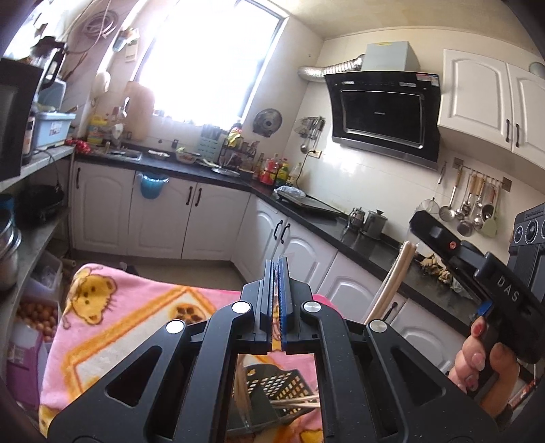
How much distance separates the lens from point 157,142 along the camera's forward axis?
4.882 feet

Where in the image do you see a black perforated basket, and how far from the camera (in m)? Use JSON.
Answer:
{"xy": [283, 385], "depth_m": 0.274}

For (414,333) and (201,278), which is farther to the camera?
(201,278)

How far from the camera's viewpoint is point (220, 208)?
1.44 metres

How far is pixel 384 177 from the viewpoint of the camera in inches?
50.99

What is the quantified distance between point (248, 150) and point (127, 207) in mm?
1181

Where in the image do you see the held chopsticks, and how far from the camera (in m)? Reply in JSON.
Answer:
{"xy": [395, 276], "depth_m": 0.136}

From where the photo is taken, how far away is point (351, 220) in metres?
1.27

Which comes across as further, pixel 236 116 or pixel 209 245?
pixel 236 116

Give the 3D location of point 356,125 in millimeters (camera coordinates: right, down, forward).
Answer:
(623, -674, 1354)

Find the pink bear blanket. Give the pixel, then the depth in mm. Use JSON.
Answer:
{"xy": [119, 327], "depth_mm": 310}

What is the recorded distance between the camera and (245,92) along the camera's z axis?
1.78 m

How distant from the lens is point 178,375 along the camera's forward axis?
47 millimetres

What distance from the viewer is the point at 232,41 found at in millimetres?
1488

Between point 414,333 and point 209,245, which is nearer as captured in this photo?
point 414,333

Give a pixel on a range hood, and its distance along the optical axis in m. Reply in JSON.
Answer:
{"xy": [385, 112], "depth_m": 1.100}

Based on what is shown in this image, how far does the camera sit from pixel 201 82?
5.005ft

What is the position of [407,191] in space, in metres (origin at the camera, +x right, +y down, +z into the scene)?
(0.878, -0.168, 1.152)

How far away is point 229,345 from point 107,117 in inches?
71.84

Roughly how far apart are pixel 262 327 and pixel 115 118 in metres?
1.52

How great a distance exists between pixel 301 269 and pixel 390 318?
0.54 m
